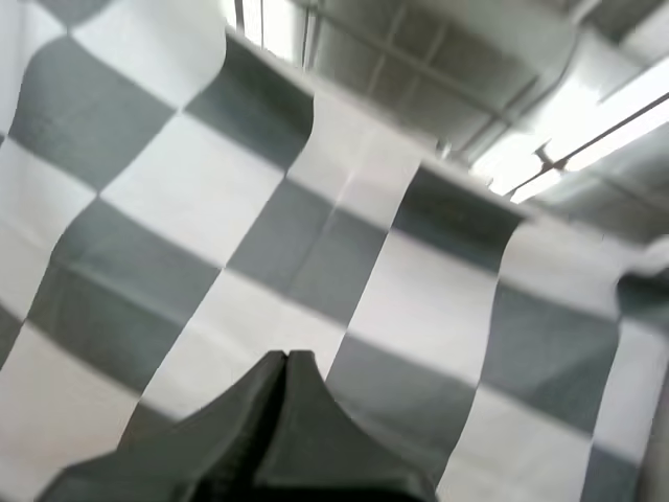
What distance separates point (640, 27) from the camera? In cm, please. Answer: Approximately 150.2 centimetres.
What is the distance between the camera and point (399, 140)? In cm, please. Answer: Approximately 53.3 centimetres.
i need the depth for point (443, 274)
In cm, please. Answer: Approximately 49.9 centimetres.
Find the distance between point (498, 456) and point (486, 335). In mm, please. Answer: Approximately 131 millimetres.
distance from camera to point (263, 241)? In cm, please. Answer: Approximately 48.1 centimetres.
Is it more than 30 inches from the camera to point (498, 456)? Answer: No.
